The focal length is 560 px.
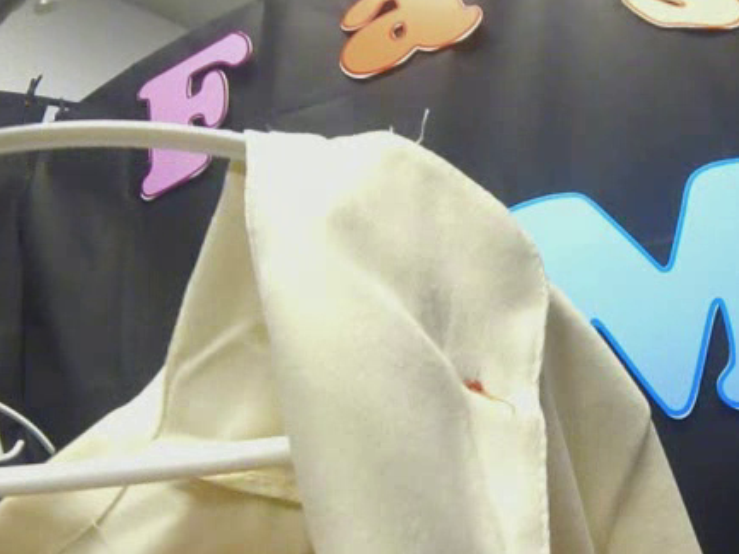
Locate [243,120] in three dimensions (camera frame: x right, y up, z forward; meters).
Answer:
(-0.203, 0.288, 0.819)

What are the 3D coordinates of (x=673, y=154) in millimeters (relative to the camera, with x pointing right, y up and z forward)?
(325, 177, 534)

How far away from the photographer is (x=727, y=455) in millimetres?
434

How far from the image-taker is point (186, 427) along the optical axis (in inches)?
4.74

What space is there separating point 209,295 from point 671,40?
707 mm

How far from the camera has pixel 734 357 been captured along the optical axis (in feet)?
1.481

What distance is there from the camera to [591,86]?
59.6 centimetres

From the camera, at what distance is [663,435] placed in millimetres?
467

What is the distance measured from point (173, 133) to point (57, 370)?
0.921 metres

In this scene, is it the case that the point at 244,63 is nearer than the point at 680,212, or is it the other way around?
the point at 680,212

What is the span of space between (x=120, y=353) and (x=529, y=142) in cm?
69.2

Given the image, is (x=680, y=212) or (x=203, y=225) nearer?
(x=680, y=212)

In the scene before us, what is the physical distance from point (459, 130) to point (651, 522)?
605 millimetres

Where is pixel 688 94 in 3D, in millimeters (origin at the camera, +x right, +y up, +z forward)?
(356, 276, 544)

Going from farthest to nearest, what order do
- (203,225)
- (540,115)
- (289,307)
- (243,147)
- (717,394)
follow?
(203,225), (540,115), (717,394), (243,147), (289,307)

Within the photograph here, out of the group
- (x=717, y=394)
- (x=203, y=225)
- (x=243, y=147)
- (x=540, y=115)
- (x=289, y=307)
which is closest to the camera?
(x=289, y=307)

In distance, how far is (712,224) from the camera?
493mm

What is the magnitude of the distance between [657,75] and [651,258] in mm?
279

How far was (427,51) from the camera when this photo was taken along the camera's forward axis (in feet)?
2.325

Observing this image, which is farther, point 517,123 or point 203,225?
point 203,225

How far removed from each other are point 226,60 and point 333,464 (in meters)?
0.962

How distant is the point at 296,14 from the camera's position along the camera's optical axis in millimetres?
838

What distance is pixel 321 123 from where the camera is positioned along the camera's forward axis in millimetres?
749
